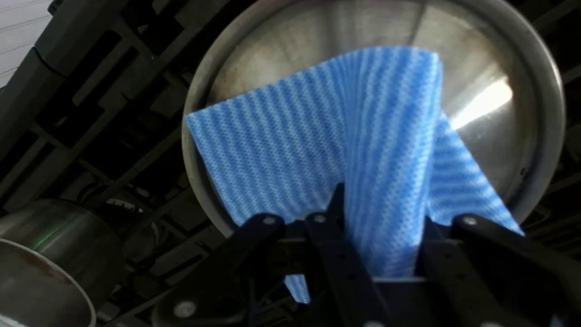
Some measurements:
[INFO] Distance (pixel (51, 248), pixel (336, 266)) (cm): 32.4
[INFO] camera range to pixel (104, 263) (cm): 35.3
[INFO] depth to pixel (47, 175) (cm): 36.2
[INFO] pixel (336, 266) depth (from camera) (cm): 9.2
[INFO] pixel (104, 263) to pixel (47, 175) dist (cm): 11.5
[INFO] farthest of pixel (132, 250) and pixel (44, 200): pixel (132, 250)
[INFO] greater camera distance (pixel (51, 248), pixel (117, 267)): pixel (117, 267)
